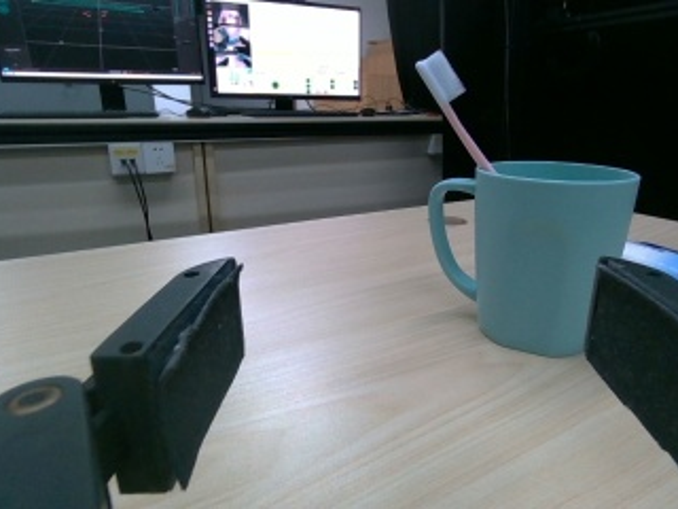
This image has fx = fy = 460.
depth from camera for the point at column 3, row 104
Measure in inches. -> Around 85.9 inches.
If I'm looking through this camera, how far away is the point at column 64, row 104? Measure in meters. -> Around 2.173 meters.
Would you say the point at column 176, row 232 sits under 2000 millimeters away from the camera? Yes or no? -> Yes.
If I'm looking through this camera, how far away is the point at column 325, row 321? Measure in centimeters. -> Around 30.4 centimeters.
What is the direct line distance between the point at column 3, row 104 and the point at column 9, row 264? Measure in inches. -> Around 89.3 inches.
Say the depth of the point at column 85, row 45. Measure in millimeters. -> Around 1513 millimeters.
